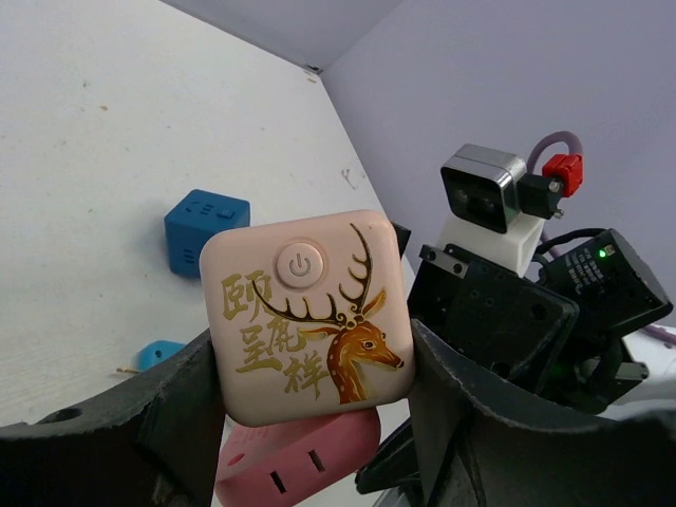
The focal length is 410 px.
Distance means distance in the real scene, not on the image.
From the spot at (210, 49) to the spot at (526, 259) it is 572 millimeters.
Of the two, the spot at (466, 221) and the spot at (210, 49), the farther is the spot at (210, 49).
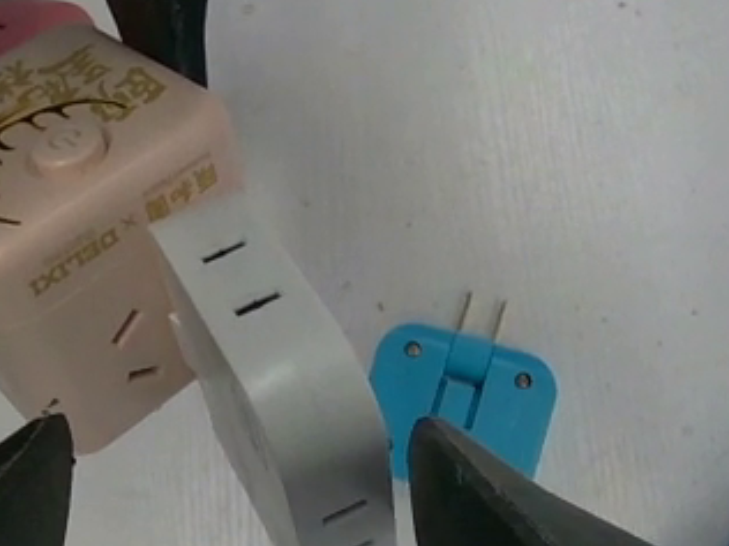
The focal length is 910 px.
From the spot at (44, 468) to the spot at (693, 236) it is 275 millimeters.
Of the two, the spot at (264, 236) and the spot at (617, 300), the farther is the spot at (617, 300).
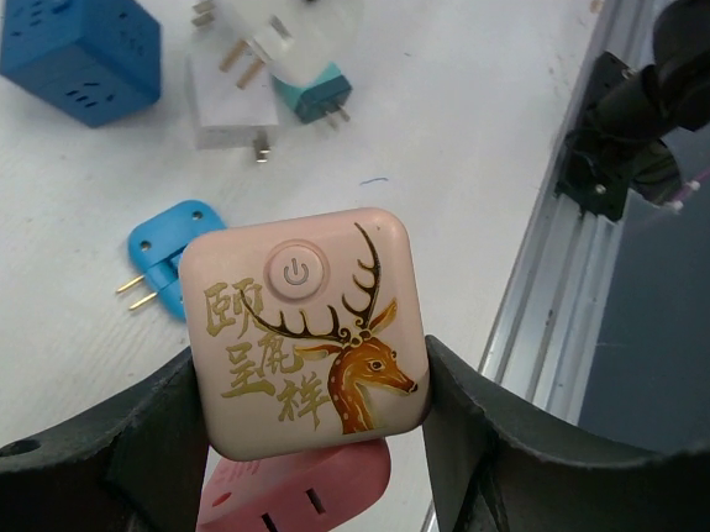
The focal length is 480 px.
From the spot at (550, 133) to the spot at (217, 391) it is 440 millimeters.
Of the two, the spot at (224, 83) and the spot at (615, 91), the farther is the spot at (615, 91).
